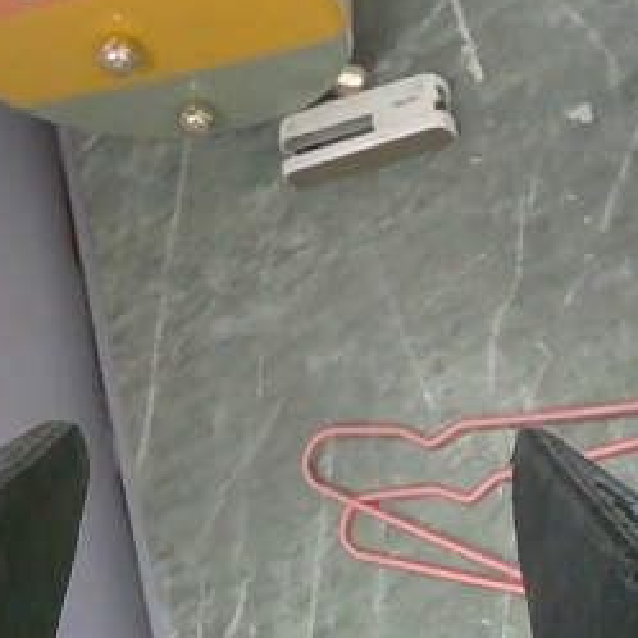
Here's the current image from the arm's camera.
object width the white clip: 4 cm
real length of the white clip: 10 cm
